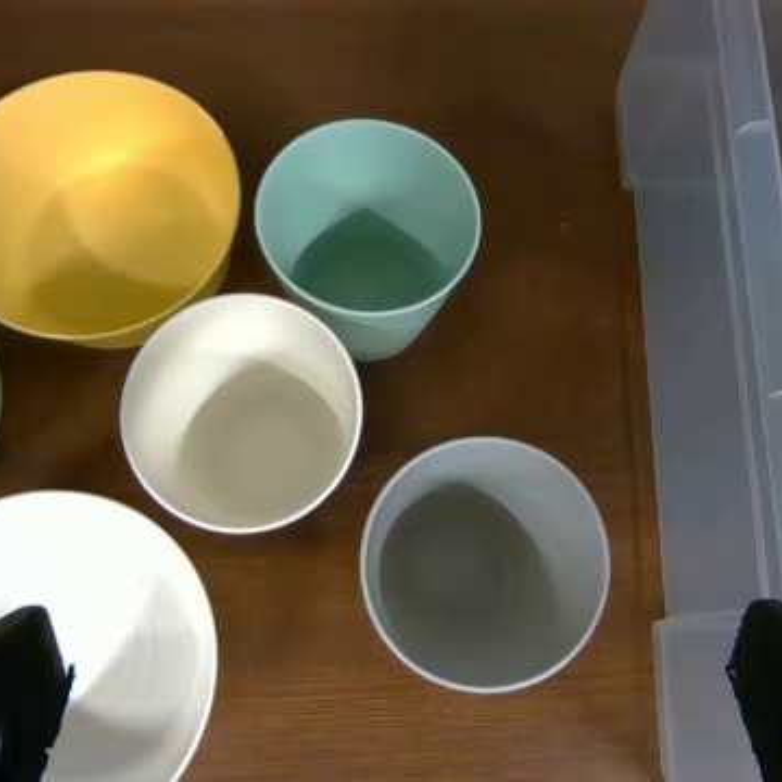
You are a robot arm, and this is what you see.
On screen, is the grey cup @ x=485, y=563 positioned down or up compared with the white cup @ x=242, y=413?
Down.
Need to move the gripper away from the yellow bowl @ x=90, y=207 — which way sideways should it go?
Right.
Assuming the camera doesn't move, which way should the white plate @ x=111, y=570 be pushed sideways so it sits in the horizontal centre of the image?
Right.
Given the white cup @ x=242, y=413, is the white plate @ x=111, y=570 down or up from it in the picture?
Down.
